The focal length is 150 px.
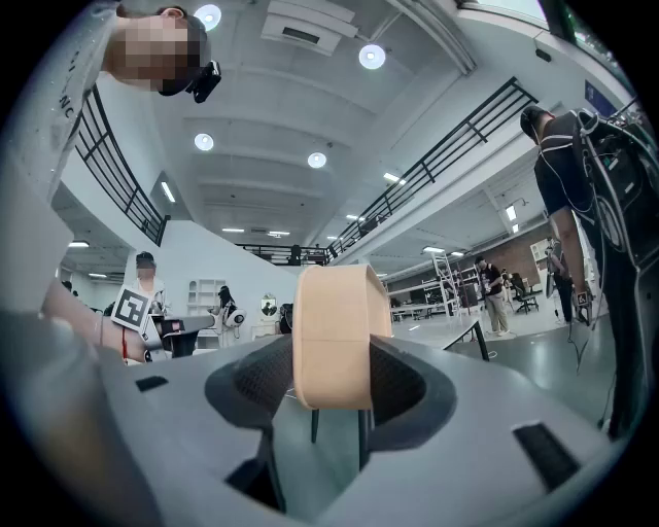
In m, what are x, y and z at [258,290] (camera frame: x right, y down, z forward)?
(-1.846, 0.770, 3.850)

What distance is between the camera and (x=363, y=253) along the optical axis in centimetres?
435.0

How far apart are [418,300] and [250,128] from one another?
32.118ft

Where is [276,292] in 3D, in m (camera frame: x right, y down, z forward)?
(-1.434, 0.852, 4.063)

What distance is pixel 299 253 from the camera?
6.433m

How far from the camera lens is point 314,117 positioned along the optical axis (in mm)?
3612

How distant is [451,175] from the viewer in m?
2.013

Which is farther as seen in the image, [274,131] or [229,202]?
[229,202]

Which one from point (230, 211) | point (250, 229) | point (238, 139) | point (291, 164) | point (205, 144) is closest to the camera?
point (205, 144)

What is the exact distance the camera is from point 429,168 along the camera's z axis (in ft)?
8.970

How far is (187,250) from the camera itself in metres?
3.221

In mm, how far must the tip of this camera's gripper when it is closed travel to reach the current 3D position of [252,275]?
4335

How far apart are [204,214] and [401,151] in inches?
332.13

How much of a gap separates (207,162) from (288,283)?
17.413 feet

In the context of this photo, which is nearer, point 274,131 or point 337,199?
point 274,131

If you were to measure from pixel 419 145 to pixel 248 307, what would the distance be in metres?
5.931

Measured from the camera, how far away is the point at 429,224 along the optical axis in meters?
3.414

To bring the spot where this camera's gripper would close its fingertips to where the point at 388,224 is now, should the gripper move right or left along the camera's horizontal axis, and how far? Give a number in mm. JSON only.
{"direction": "right", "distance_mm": 1363}

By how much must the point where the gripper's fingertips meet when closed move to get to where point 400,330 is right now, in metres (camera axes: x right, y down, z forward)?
(0.564, 0.496, 1.004)

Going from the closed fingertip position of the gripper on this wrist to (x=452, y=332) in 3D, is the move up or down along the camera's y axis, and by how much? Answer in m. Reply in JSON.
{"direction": "down", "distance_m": 0.360}

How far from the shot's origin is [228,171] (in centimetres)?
478.8

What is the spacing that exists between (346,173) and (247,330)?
19.332ft

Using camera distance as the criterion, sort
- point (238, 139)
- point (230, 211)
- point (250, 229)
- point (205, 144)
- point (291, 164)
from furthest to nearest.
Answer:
point (250, 229)
point (230, 211)
point (291, 164)
point (238, 139)
point (205, 144)

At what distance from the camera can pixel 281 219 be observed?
7799 millimetres

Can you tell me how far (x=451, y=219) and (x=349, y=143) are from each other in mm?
3991

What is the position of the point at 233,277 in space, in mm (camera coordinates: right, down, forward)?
(-2471, 410, 3632)
